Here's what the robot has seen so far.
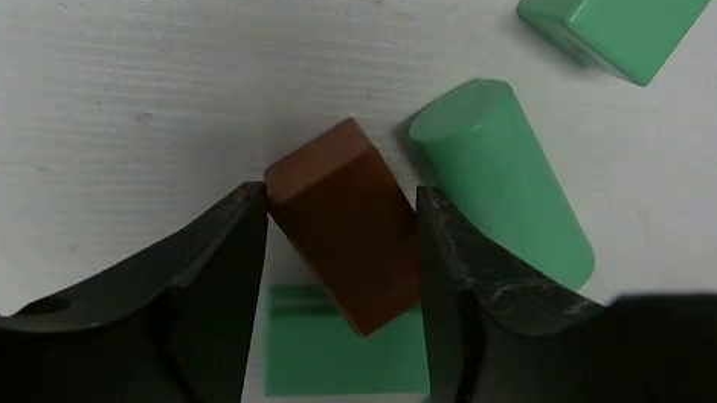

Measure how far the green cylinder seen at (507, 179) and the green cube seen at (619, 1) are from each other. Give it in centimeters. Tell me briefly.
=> Approximately 5.1 cm.
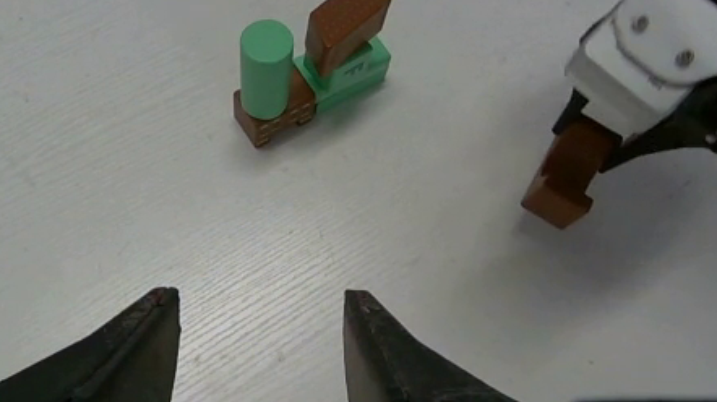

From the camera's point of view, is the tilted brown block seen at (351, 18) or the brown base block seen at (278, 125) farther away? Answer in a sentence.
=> It would be the brown base block.
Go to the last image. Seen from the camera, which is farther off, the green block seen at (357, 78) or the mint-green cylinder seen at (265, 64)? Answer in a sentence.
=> It's the green block.
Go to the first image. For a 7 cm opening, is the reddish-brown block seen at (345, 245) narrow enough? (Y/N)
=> Y
